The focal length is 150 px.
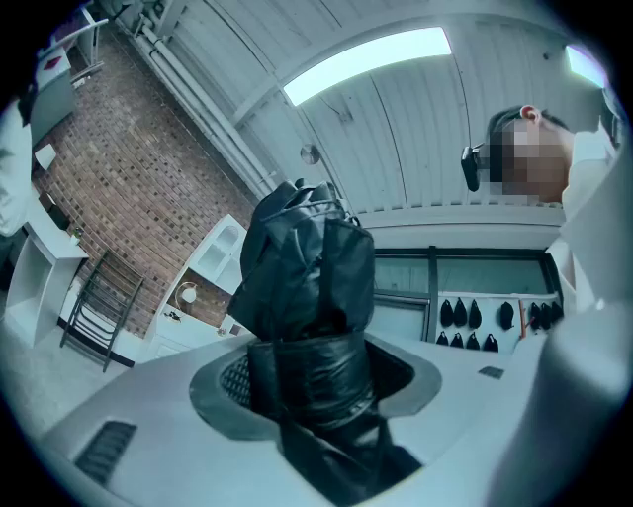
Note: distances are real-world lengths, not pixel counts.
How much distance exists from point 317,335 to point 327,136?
6.140 feet

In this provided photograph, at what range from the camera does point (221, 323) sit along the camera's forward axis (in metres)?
1.61

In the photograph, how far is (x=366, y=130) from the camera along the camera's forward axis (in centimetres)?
117.8

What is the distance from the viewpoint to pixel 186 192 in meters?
1.27

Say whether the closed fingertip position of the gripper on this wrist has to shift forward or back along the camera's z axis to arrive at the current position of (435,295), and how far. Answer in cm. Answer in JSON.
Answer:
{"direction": "forward", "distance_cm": 116.4}

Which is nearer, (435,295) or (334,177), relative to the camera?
(435,295)

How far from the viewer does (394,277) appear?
6.122ft

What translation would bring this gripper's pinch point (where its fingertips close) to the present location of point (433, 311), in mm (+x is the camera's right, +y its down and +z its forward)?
(1152, 499, 1086)

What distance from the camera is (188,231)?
1.33 meters

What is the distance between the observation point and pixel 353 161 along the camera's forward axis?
1.52m

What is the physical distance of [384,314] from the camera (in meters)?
1.54

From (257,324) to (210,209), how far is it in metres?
1.97

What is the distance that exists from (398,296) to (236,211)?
2.24 metres

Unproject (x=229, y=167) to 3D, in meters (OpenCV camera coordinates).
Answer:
(-1.153, -1.176, 1.665)

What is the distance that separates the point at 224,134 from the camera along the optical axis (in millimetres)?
1267

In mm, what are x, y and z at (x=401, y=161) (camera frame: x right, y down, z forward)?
(890, -983, 1287)

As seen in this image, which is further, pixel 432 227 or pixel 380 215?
pixel 380 215

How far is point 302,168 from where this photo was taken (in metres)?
1.83

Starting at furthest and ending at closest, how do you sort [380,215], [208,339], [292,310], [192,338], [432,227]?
[380,215] > [432,227] > [208,339] > [192,338] > [292,310]

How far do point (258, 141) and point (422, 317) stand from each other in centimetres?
291.2

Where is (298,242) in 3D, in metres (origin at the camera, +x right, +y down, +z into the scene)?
(-0.010, -0.008, 0.083)

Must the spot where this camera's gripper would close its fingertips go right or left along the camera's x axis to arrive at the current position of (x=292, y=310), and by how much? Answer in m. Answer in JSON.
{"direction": "left", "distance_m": 0.021}

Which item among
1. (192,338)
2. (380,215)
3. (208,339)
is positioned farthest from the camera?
(380,215)

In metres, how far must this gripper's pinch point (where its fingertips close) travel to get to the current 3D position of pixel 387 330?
1.70

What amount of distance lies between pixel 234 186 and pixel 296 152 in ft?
3.04

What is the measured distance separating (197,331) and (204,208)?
54.13 inches

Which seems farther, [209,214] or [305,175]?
[305,175]
